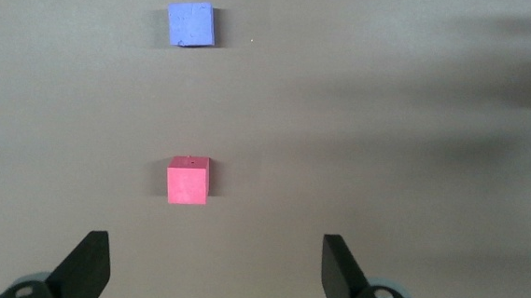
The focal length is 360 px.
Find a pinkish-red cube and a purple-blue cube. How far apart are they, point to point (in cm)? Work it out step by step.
Pinkish-red cube: at (187, 170), depth ≈ 55.8 cm
Purple-blue cube: at (191, 19), depth ≈ 51.6 cm
Offset across the image ≈ 22.3 cm
Depth offset = 55.8 - 51.6 = 4.2 cm
Distance = √(offset across the image² + depth offset²) = √(22.3² + 4.2²) = 22.7 cm
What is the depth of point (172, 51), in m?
0.581
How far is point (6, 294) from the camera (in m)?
0.102
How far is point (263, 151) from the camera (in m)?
0.612
